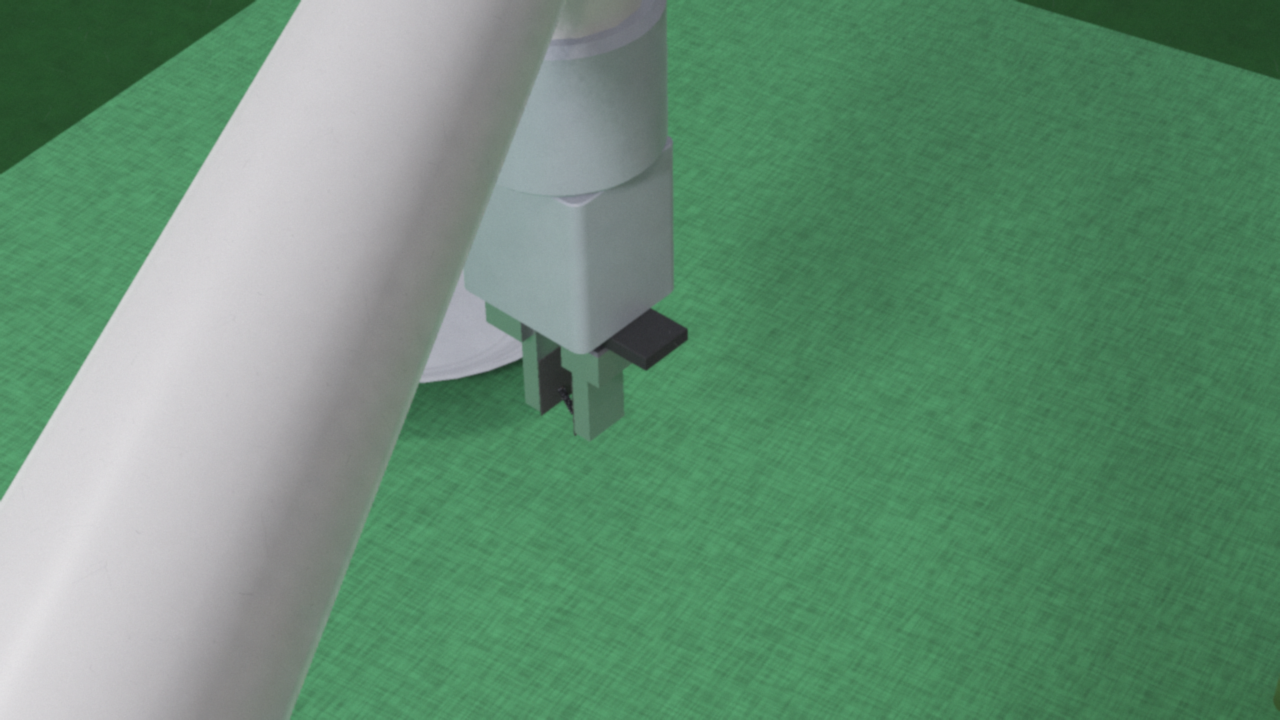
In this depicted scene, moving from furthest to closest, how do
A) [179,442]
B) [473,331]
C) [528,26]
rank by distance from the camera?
[473,331] → [528,26] → [179,442]

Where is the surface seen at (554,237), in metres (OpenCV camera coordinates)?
(-0.027, -0.039, 0.767)

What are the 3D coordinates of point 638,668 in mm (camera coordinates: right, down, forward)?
(-1, 124, 967)

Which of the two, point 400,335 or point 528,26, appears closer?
point 400,335

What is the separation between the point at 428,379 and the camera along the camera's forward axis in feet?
3.51

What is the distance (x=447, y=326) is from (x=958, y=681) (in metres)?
0.31

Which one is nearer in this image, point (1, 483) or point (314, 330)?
point (314, 330)

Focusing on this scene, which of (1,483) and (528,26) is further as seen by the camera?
(1,483)

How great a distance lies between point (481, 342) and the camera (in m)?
1.12

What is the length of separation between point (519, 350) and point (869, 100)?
312mm

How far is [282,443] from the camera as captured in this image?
38.8 centimetres

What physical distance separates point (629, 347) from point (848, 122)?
52.1 centimetres

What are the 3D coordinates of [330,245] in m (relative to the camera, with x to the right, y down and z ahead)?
(-0.056, -0.021, 0.432)

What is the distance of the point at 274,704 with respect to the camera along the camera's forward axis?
14.24 inches

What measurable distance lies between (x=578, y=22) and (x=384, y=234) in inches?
11.25

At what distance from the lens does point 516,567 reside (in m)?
1.01

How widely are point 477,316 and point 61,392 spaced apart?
195mm

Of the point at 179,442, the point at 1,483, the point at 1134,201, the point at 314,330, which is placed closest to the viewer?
the point at 179,442

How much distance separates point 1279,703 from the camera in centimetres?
95.4

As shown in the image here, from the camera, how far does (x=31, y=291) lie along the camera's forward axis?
3.791 feet

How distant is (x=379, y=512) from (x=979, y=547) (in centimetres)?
25.8

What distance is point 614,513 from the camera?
1.04 metres

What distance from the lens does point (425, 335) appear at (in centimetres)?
45.0
